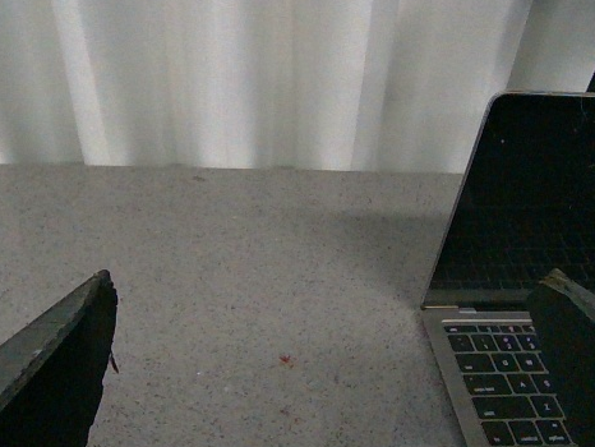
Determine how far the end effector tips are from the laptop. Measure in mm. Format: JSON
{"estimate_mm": 320}
